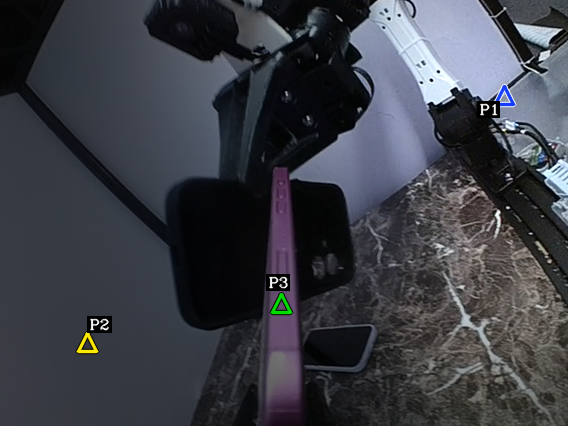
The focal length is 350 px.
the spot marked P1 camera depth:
0.64 m
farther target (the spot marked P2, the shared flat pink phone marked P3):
The spot marked P2
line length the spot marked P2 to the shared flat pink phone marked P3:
0.72 m
